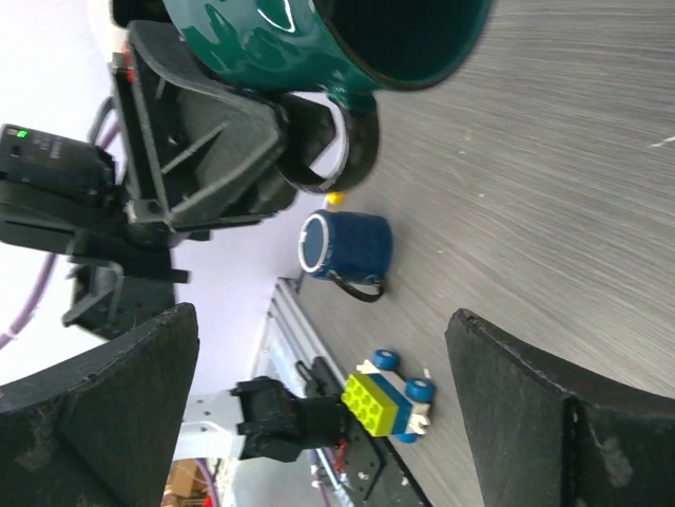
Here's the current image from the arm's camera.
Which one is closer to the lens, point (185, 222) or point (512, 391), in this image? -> Point (512, 391).
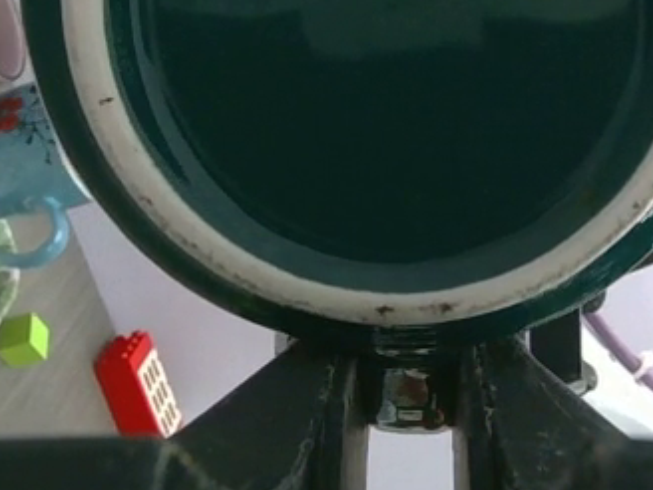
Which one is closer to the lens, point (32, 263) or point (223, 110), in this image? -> Point (223, 110).
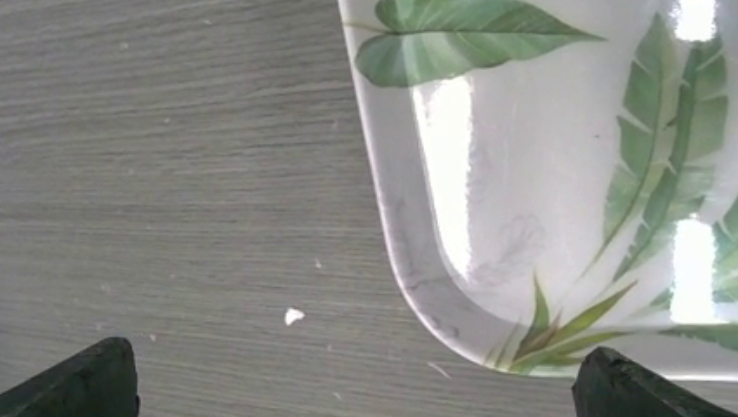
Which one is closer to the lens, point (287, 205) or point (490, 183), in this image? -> Point (490, 183).
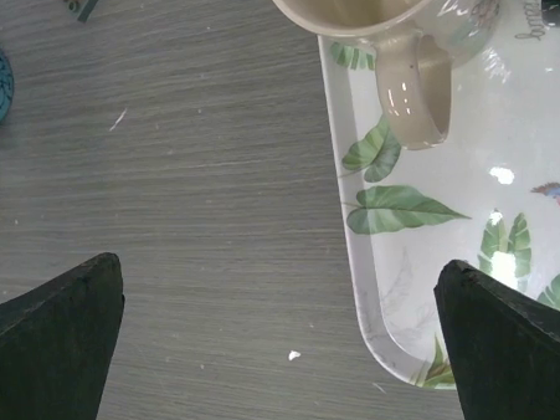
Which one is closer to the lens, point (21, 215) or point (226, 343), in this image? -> Point (226, 343).
